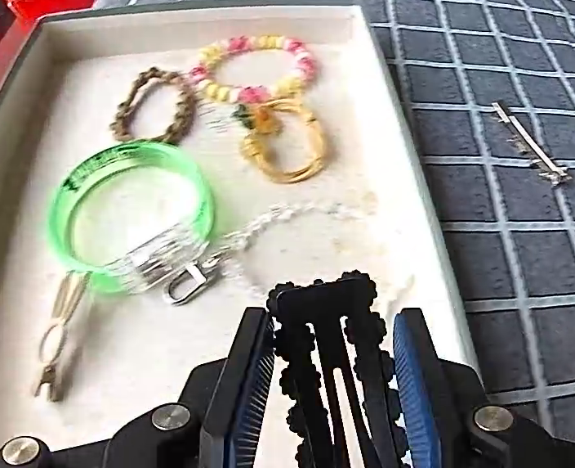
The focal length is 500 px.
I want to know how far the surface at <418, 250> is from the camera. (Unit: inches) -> Close to 8.0 inches.
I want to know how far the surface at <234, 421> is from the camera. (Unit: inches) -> Close to 3.3 inches.
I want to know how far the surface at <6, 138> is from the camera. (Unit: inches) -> Close to 9.5 inches.
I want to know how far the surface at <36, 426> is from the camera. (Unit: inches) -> Close to 6.8 inches.
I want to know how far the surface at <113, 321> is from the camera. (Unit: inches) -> Close to 7.9 inches.
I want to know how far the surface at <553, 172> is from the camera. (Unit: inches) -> Close to 9.7 inches.
